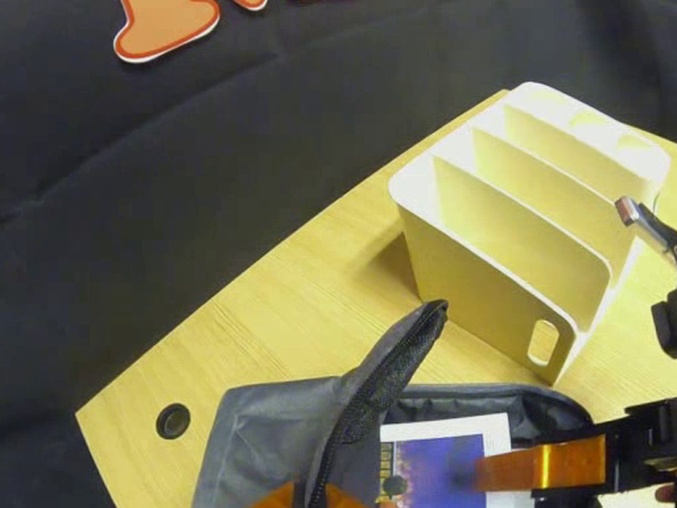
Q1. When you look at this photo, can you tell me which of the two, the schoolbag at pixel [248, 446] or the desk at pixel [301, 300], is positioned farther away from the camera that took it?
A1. The more distant is the desk.

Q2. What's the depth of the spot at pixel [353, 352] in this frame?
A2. The camera is 0.531 m from the spot at pixel [353, 352].

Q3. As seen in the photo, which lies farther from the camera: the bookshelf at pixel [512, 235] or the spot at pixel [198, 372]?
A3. The spot at pixel [198, 372] is further away.

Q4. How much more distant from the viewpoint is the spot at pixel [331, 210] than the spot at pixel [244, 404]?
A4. That's about 0.264 m.

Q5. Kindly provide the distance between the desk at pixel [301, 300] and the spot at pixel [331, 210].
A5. 0.210 m or so.

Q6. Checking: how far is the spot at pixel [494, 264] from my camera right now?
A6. About 0.382 m from the camera.

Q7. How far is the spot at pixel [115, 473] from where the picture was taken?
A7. That's 0.461 m.

